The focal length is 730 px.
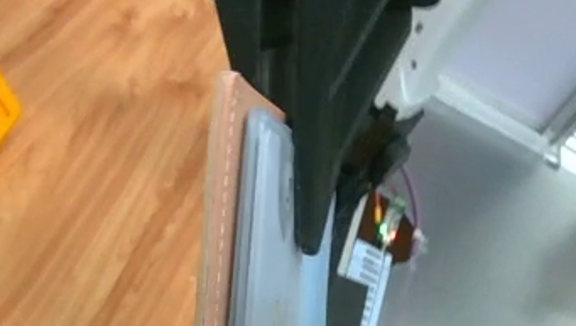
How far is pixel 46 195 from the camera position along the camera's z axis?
0.587 meters

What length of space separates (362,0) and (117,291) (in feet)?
1.379

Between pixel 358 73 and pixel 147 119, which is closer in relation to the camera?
pixel 358 73

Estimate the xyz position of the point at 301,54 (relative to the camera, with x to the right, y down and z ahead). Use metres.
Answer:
(0.003, -0.023, 0.167)

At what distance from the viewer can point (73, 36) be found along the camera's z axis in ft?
2.372

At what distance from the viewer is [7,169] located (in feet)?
1.932

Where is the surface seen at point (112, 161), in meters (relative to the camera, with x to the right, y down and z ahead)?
(-0.151, 0.000, 0.637)

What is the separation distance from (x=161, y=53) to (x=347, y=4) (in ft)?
2.020

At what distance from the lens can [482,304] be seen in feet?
2.266

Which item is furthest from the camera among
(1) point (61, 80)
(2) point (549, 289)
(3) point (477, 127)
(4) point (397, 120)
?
(3) point (477, 127)

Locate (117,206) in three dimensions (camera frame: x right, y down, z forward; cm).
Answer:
(-14.0, 3.7, 60.5)

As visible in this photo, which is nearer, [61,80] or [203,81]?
[61,80]

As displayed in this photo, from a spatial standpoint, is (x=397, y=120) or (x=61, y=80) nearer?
(x=397, y=120)

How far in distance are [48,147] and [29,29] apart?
0.147 meters

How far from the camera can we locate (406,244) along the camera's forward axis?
0.705 metres

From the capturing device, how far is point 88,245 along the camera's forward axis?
56.9cm

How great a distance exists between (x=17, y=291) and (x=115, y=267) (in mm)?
76

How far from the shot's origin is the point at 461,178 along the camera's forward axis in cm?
81.2

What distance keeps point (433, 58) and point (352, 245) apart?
0.206m

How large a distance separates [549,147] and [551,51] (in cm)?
12.0

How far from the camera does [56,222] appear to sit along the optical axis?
1.879ft

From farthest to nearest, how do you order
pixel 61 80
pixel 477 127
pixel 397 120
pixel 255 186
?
pixel 477 127
pixel 61 80
pixel 397 120
pixel 255 186

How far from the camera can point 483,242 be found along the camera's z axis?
0.755 metres
